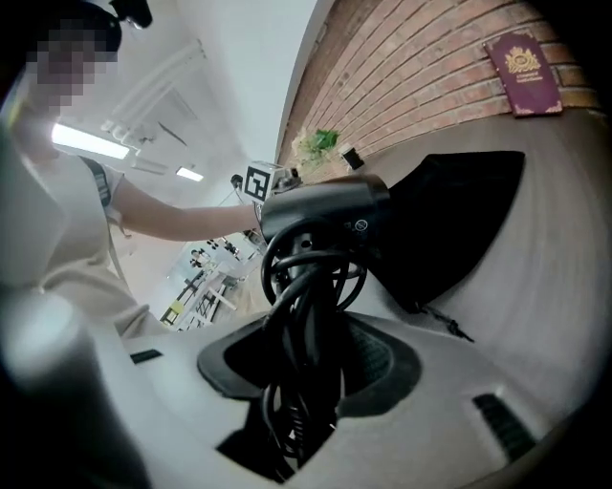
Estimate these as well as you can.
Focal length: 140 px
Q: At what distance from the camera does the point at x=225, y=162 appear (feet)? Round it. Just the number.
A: 14
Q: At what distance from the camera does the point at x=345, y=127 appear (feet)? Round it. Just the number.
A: 3
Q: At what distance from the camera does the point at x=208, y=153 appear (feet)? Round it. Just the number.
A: 10
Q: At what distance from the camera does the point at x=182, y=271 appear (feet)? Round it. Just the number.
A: 13
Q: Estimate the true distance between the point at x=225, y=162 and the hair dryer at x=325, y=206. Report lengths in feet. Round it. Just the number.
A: 18
